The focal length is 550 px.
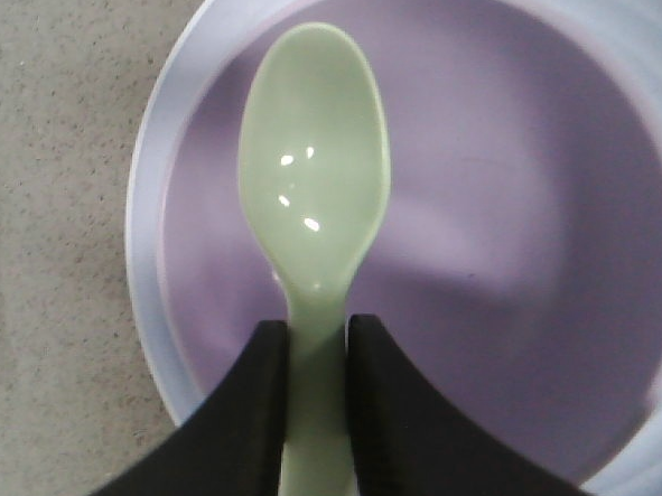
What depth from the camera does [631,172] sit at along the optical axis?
157 millimetres

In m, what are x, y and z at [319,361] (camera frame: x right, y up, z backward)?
(-0.002, -0.023, -0.112)

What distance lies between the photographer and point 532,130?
16.9cm

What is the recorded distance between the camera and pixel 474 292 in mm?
178

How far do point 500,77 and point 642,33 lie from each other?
3.9 centimetres

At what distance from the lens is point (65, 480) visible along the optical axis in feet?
0.929

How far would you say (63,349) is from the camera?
27.8cm

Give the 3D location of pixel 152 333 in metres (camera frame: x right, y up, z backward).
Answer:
(-0.068, -0.032, -0.210)

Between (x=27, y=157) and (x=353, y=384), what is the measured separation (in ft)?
0.821

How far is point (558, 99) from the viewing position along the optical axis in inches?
6.51

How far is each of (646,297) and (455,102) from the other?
0.079 m

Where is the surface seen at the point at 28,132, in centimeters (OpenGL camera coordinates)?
(-15.7, 6.0, -28.0)

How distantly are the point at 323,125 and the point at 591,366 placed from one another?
106 millimetres

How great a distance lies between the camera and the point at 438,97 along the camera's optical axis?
7.02 inches

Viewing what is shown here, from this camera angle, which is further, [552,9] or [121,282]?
[121,282]

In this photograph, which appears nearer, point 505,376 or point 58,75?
point 505,376

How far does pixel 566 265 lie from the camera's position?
0.166 meters

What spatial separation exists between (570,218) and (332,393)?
0.315 ft

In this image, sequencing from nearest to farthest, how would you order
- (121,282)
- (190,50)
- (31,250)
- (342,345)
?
(342,345) < (190,50) < (121,282) < (31,250)

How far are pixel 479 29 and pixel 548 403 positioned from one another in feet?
0.379

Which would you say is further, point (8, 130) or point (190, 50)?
point (8, 130)

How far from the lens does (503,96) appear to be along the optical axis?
17.2 cm

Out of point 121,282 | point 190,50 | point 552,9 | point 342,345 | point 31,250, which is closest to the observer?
point 342,345
